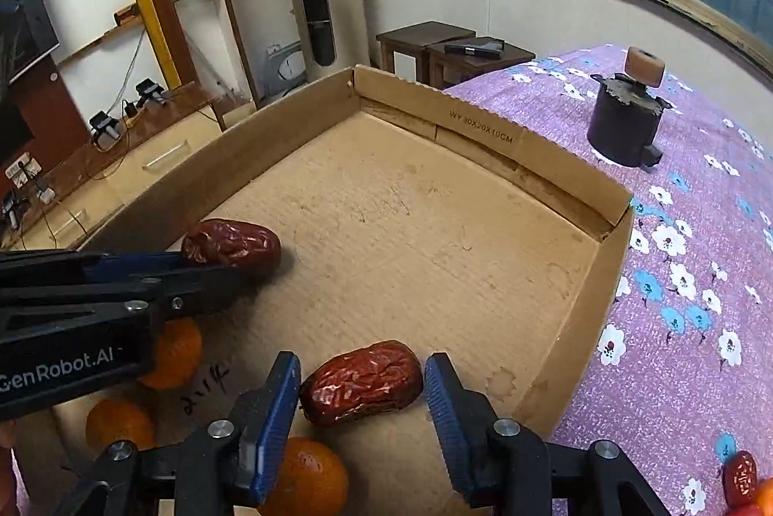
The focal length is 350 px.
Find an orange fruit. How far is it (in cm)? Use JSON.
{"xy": [308, 495], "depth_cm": 9.2}
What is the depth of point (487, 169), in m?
0.20
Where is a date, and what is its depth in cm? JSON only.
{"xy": [378, 378], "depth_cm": 11.5}
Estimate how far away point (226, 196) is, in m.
0.20
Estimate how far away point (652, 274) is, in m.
0.15
